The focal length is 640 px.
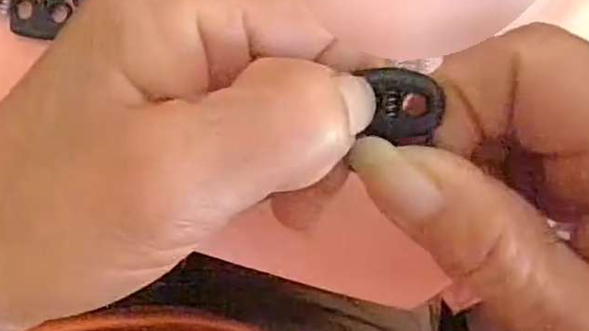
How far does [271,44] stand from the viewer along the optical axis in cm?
13.0

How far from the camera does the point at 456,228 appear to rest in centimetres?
13.8

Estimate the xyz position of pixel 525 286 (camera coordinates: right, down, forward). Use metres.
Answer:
(0.045, 0.024, 0.135)

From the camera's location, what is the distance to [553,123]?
5.28 inches

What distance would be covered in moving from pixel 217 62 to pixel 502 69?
59 mm

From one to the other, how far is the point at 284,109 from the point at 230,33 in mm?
24

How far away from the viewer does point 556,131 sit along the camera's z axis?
0.13 m

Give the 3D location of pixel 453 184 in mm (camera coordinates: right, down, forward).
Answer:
(32, 4, 137)

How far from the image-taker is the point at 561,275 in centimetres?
13.6

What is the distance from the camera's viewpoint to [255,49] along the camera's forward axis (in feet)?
0.42

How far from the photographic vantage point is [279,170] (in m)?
0.11

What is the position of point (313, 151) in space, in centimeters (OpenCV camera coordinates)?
(0.3, -0.3, 11.5)

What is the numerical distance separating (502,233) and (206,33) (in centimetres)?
7.1

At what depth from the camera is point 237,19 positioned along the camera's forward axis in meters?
0.12

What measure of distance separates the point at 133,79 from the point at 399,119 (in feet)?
0.19

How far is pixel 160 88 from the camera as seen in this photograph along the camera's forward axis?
0.12 m
